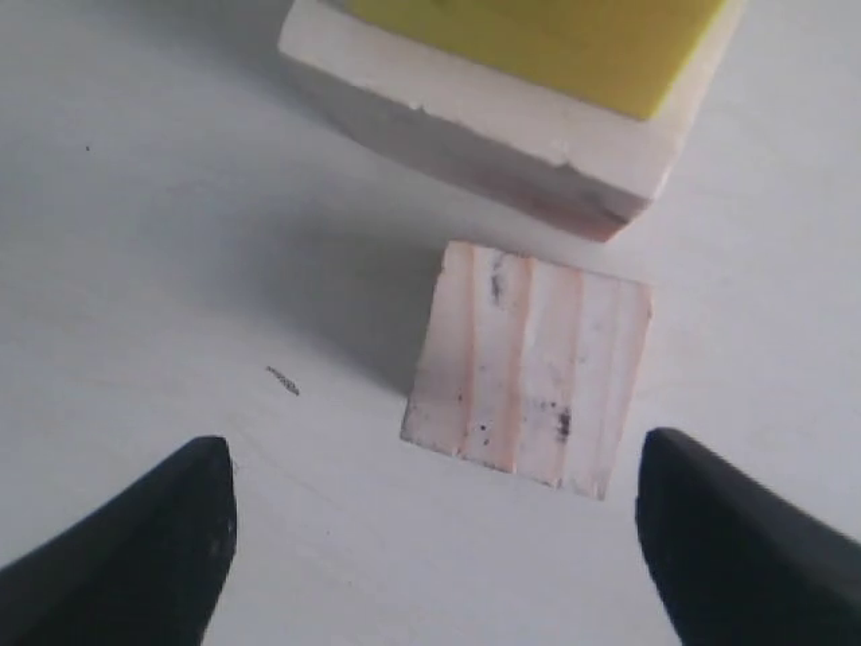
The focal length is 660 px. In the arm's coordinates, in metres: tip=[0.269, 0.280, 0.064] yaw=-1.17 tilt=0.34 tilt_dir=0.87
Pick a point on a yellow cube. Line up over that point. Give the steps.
Yellow cube: at (614, 54)
Going straight down, the gripper lands at: (456, 433)
Gap right in the picture ~ 0.027 m
Gap up in the picture ~ 0.072 m
Picture right, in the arm's axes = (cos(yaw), sin(yaw)) = (cos(-1.17), sin(-1.17)) = (0.390, -0.921)
Picture up, in the arm's axes = (-sin(yaw), cos(yaw)) = (0.921, 0.390)
Move = gap right * picture right + gap up * picture up = 0.027 * (0.390, -0.921) + 0.072 * (0.921, 0.390) = (0.077, 0.003) m
Target = tip + move = (0.269, 0.280) + (0.077, 0.003) = (0.346, 0.283) m
Length of the move = sqrt(0.077**2 + 0.003**2) = 0.077 m
Lined up already (within 0.02 m)? 0.077 >= 0.02, so no
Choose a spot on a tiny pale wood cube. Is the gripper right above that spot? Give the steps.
Tiny pale wood cube: at (530, 355)
Going straight down, the gripper lands at: (456, 433)
Gap right in the picture ~ 0.017 m
Gap up in the picture ~ 0.019 m
Picture right, in the arm's axes = (cos(yaw), sin(yaw)) = (cos(-1.17), sin(-1.17)) = (0.390, -0.921)
Picture up, in the arm's axes = (-sin(yaw), cos(yaw)) = (0.921, 0.390)
Move = gap right * picture right + gap up * picture up = 0.017 * (0.390, -0.921) + 0.019 * (0.921, 0.390) = (0.024, -0.008) m
Target = tip + move = (0.269, 0.280) + (0.024, -0.008) = (0.293, 0.272) m
Length of the move = sqrt(0.024**2 + (-0.008)**2) = 0.025 m
Lined up (within 0.02 m)? 0.025 >= 0.02, so no
